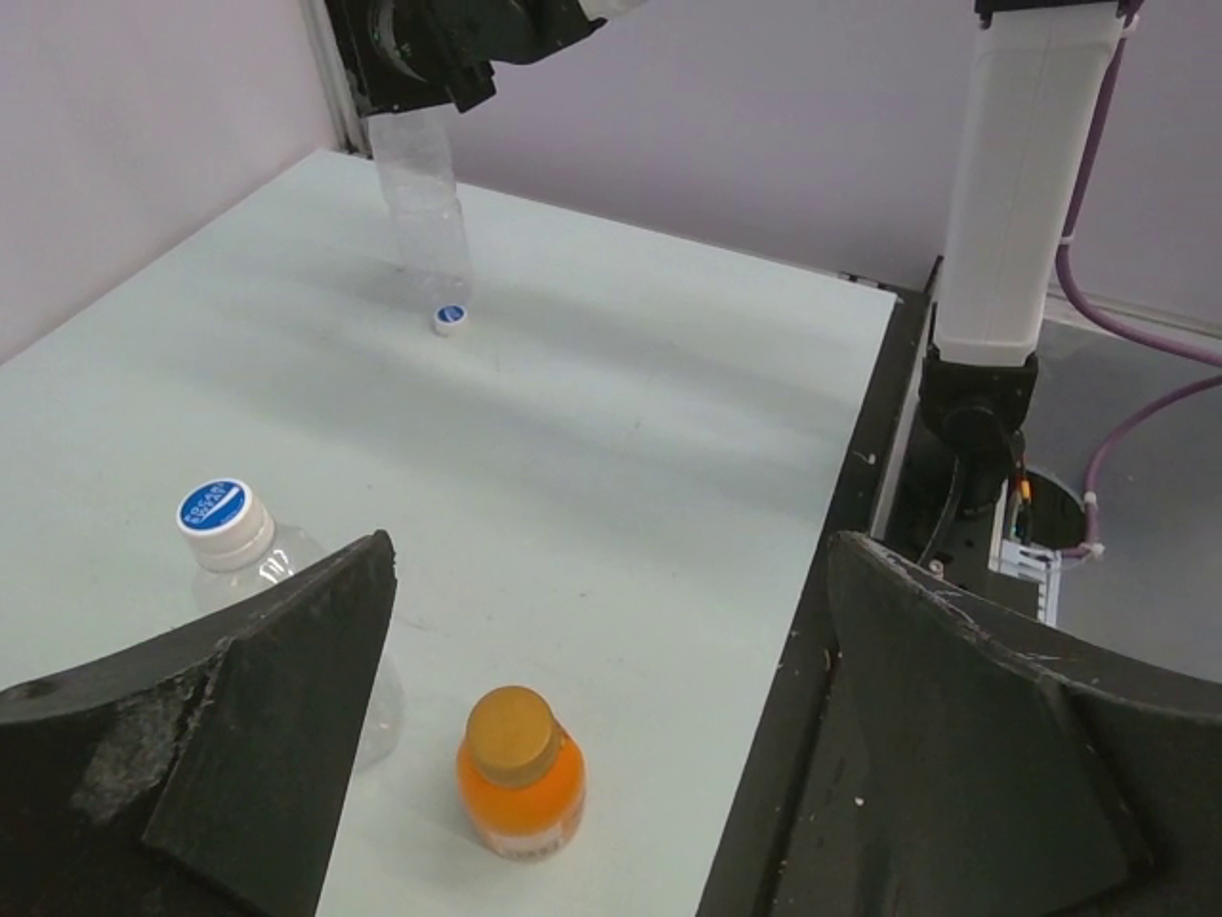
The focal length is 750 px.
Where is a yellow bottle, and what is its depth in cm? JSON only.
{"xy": [520, 763], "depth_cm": 31.9}
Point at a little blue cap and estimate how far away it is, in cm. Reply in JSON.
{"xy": [226, 526], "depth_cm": 28.3}
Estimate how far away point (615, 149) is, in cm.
82.5
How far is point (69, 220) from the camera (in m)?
0.667
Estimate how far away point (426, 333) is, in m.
0.678
